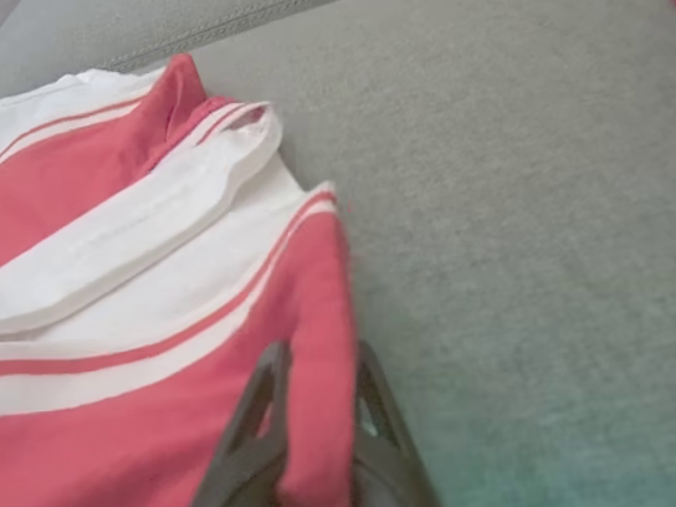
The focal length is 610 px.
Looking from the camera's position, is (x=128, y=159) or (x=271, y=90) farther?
(x=271, y=90)

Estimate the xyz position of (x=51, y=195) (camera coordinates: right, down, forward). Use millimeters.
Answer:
(-101, -20, 214)

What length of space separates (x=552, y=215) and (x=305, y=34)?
7.28 inches

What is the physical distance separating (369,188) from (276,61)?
0.402 ft

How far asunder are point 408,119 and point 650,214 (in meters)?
0.084

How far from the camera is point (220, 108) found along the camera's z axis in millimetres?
216

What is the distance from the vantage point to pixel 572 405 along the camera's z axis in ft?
0.393

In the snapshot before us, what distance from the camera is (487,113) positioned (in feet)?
0.658

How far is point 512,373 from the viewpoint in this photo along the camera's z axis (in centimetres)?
12.8

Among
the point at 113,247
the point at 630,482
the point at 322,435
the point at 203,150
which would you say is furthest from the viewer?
the point at 203,150

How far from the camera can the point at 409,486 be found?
7.0 centimetres

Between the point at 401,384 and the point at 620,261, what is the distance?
2.29 inches

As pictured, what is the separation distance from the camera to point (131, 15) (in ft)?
1.720

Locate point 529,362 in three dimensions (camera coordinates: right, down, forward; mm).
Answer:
(40, 23, 128)

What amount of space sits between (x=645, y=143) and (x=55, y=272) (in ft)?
0.537

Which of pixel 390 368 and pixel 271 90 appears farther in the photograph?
pixel 271 90

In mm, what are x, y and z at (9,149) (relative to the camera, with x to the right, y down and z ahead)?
(-135, -42, 249)

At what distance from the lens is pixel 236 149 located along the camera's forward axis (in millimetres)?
186

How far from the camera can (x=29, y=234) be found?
19.9cm

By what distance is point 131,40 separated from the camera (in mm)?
510

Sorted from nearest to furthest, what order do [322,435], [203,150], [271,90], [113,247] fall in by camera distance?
[322,435] → [113,247] → [203,150] → [271,90]

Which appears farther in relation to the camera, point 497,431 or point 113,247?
point 113,247

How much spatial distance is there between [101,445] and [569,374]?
0.095m
